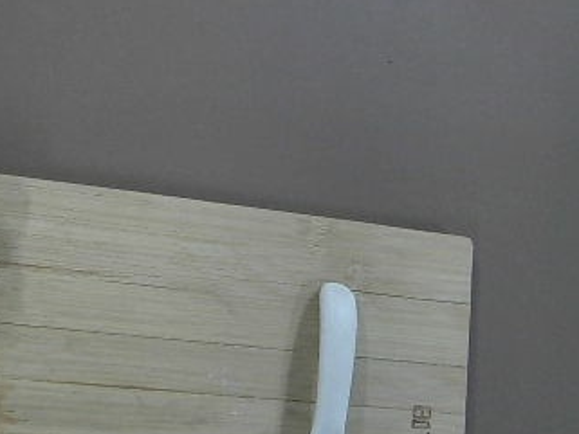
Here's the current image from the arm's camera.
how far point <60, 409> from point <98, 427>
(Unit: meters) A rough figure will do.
0.02

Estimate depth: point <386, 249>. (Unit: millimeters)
414

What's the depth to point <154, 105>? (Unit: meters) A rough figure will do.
0.39

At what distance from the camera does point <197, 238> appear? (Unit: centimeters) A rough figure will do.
38

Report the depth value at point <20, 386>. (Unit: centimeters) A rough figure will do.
35

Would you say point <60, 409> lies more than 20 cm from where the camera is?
Yes.

